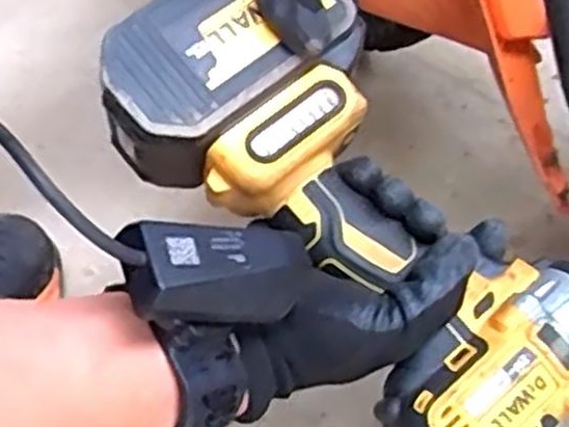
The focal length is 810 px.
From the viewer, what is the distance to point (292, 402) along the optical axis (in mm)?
483

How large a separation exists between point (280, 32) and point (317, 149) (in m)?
0.054

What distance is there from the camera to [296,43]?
0.355 m

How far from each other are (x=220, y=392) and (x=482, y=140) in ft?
1.276

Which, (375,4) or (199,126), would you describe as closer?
(199,126)

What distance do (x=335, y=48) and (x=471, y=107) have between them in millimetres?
306

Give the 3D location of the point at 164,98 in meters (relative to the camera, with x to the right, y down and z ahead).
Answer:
(-0.052, -0.050, 0.351)

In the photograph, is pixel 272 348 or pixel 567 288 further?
pixel 567 288

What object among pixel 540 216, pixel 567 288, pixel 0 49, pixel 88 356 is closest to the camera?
pixel 88 356

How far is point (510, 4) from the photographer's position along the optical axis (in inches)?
15.91

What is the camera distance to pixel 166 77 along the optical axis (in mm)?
355

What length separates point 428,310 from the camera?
0.340m

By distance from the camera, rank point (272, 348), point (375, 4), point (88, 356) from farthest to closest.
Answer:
1. point (375, 4)
2. point (272, 348)
3. point (88, 356)

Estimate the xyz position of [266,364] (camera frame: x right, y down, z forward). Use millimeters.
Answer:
(-7, 62, 332)

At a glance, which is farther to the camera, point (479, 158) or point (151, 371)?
point (479, 158)

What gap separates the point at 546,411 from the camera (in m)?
0.347

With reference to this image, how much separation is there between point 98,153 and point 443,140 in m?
0.270

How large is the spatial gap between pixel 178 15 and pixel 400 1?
0.142 m

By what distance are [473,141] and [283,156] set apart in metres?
0.307

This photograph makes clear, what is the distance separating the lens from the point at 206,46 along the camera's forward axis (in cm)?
36.0

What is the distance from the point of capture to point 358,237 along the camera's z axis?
0.366 metres

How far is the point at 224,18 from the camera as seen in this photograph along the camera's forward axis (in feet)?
1.197

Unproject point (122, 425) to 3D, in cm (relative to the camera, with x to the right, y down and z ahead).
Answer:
(-5.5, 7.2, 27.1)
